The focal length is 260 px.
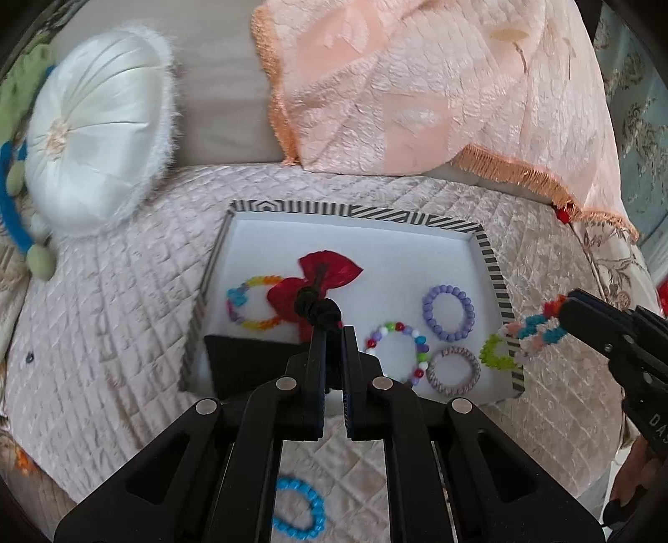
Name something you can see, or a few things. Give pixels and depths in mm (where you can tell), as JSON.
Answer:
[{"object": "white satin cushion", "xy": [98, 130]}, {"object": "tray", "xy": [489, 255], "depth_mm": 284}, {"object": "beaded bracelet", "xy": [532, 332]}, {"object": "black hair tie", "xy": [316, 308]}]

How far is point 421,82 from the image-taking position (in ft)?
0.93

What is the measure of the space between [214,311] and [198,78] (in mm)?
375

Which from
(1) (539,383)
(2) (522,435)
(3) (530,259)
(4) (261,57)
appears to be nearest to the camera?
(2) (522,435)

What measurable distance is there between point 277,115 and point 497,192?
43.1 centimetres

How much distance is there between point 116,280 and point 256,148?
319 millimetres

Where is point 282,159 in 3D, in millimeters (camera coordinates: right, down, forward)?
(-85, -204, 422)

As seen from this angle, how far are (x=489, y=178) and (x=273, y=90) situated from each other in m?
0.39

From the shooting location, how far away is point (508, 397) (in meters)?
0.20

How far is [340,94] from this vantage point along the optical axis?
0.30 metres

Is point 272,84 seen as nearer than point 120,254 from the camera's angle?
No

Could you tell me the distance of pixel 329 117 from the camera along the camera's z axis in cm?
33.4

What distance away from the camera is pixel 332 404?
20.5cm

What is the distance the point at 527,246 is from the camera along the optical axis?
13.50 inches

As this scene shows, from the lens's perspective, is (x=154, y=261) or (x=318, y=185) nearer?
(x=154, y=261)

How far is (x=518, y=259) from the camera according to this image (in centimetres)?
32.6

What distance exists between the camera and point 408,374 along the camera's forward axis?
0.752 feet

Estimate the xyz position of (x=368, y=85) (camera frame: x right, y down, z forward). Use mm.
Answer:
(56, -276, 300)
